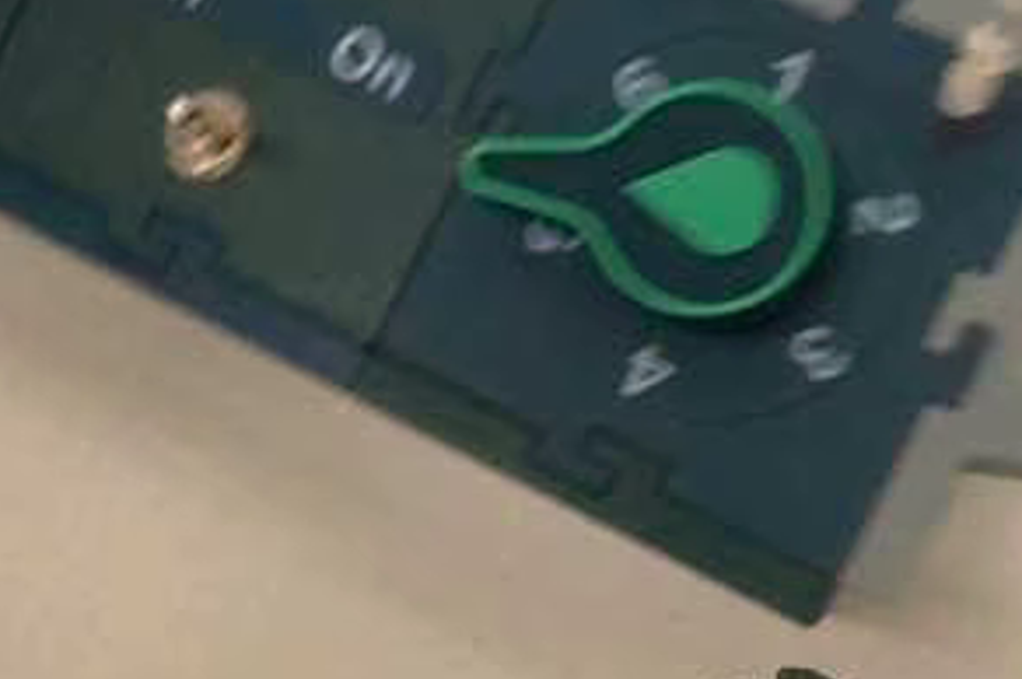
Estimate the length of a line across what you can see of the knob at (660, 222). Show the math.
True size ≈ 3.7 cm
Edge pixels: (630, 116), (686, 315)
Size in pixels = √((686 − 630)² + (315 − 116)²) = 207 px
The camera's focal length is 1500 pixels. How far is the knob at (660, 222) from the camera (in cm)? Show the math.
Depth = focal length × true size / size in pixels = 1500 × 3.7 / 207 = 26.8 cm
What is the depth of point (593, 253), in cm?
28.3
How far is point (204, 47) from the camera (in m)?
0.297
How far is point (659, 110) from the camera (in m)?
0.263
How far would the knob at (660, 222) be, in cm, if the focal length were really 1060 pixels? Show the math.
Depth = focal length × true size / size in pixels = 1060 × 3.7 / 207 = 18.9 cm
